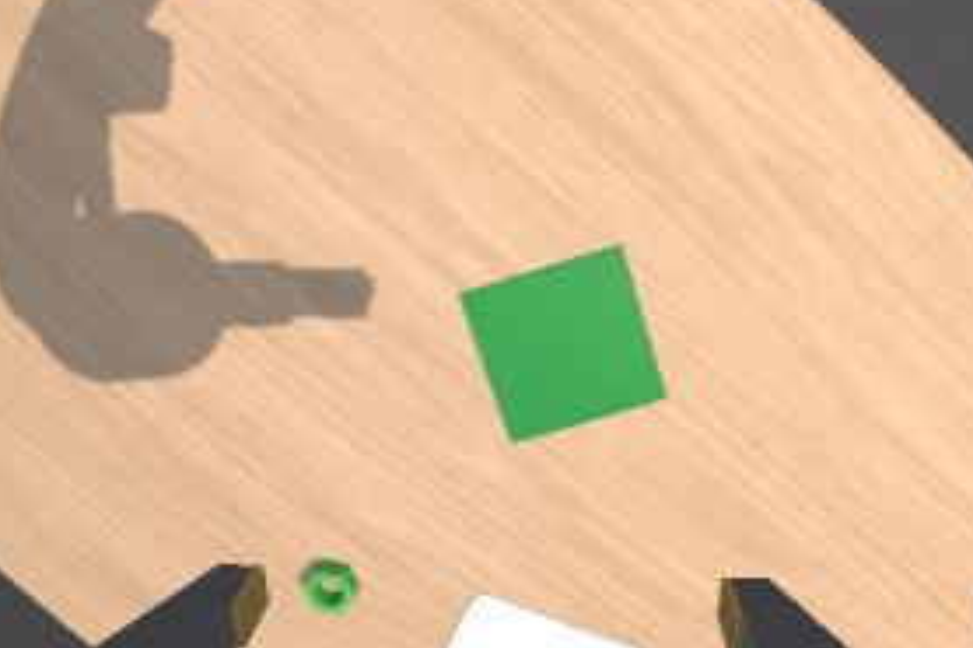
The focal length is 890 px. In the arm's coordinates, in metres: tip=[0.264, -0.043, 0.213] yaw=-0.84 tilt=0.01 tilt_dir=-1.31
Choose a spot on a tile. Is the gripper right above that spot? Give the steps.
Tile: pixel (565, 345)
Where the gripper would land: (529, 261)
Gap right in the picture: about 0.016 m
Gap up in the picture: about -0.040 m
Picture right, in the arm's axes = (cos(yaw), sin(yaw)) = (cos(-0.84), sin(-0.84)) = (0.667, -0.745)
Picture up, in the arm's axes = (-sin(yaw), cos(yaw)) = (0.745, 0.667)
Move = gap right * picture right + gap up * picture up = 0.016 * (0.667, -0.745) + (-0.040) * (0.745, 0.667) = (-0.019, -0.039) m
Target = tip + move = (0.264, -0.043) + (-0.019, -0.039) = (0.245, -0.082) m
Length of the move = sqrt((-0.019)^2 + (-0.039)^2) = 0.043 m
Lined up (within 0.02 m)? 0.043 >= 0.02, so no
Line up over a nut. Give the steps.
Nut: pixel (327, 597)
Where the gripper would land: (529, 261)
Gap right in the picture: about -0.111 m
Gap up in the picture: about -0.185 m
Picture right, in the arm's axes = (cos(yaw), sin(yaw)) = (cos(-0.84), sin(-0.84)) = (0.667, -0.745)
Picture up, in the arm's axes = (-sin(yaw), cos(yaw)) = (0.745, 0.667)
Move = gap right * picture right + gap up * picture up = -0.111 * (0.667, -0.745) + (-0.185) * (0.745, 0.667) = (-0.212, -0.041) m
Target = tip + move = (0.264, -0.043) + (-0.212, -0.041) = (0.052, -0.084) m
Length of the move = sqrt((-0.212)^2 + (-0.041)^2) = 0.216 m
Lined up before the move (within 0.02 m)? 0.216 >= 0.02, so no
